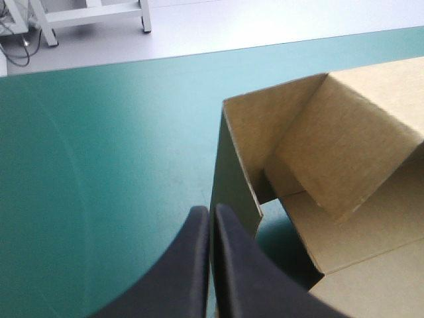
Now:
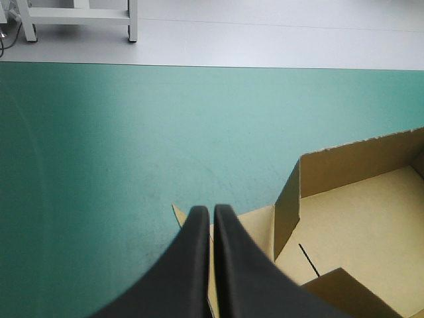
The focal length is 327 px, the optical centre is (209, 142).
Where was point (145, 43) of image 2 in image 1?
[160, 31]
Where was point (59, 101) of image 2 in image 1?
[83, 103]
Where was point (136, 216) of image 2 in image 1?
[164, 201]
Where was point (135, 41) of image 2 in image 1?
[150, 31]
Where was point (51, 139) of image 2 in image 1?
[81, 139]
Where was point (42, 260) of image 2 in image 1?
[86, 246]
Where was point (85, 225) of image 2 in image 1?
[119, 213]
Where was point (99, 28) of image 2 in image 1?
[113, 24]
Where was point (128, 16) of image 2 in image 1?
[139, 7]
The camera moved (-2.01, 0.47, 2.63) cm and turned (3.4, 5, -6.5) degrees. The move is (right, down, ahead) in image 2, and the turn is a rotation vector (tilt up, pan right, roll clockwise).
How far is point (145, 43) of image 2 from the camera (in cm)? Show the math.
Match in image 1: (160, 31)
Lens distortion: small
With the camera's turn undone = (160, 31) rotated by (-3.4, -5, 6.5) degrees = (143, 44)
Shift in x = 143 − 145 = -2 px, too small to triangulate
Estimated depth ≈ 195.6 cm
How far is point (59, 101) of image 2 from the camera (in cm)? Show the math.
Match in image 1: (83, 103)
Lens distortion: small
With the camera's turn undone = (83, 103) rotated by (-3.4, -5, 6.5) degrees = (54, 105)
Shift in x = 54 − 59 = -5 px, too small to triangulate
Estimated depth ≈ 52.2 cm
